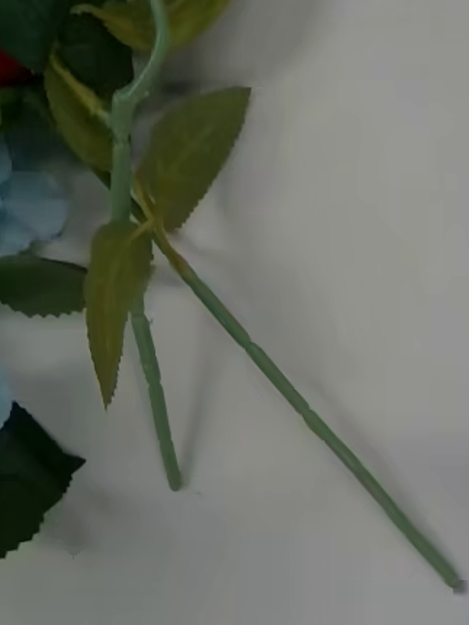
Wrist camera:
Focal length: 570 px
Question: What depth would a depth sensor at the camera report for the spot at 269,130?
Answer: 7.8 inches

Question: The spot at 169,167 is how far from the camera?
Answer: 7.4 inches

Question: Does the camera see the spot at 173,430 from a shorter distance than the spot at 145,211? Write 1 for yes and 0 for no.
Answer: 0

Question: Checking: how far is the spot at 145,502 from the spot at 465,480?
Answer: 5.5 inches

